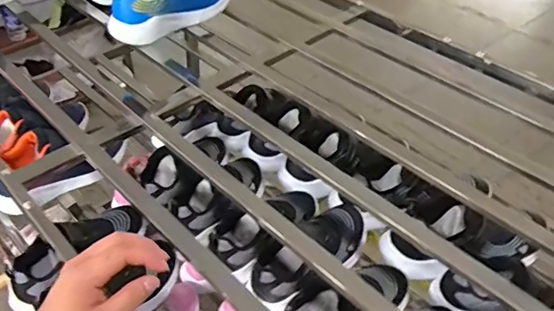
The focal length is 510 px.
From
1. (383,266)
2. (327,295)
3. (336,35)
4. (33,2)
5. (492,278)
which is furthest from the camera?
(33,2)

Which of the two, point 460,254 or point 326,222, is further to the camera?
point 326,222

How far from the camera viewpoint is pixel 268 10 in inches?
34.94

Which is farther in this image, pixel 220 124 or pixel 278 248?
pixel 220 124

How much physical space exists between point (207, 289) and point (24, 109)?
450 mm

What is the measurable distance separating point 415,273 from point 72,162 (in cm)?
47.0

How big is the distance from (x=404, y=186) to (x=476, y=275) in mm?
252

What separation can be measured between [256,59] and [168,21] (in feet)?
0.580

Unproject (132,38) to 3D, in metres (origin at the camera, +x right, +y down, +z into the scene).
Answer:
(-0.220, -0.179, 0.763)

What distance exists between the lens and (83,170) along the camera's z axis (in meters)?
0.812

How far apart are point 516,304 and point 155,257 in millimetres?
324

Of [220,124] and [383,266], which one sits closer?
[383,266]

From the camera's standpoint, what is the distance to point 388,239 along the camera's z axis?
730mm

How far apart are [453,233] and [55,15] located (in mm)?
1764

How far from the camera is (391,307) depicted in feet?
1.650

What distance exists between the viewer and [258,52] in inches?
35.21

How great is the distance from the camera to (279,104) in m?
0.869

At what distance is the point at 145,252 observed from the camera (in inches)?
16.36

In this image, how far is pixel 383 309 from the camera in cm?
50.4

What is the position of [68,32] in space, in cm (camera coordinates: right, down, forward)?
(-84.0, -49.4, 200.2)

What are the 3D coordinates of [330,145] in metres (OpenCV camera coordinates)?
(0.083, -0.017, 0.817)

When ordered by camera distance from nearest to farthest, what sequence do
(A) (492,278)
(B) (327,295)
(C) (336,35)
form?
(A) (492,278), (B) (327,295), (C) (336,35)

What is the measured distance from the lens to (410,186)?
0.743 metres
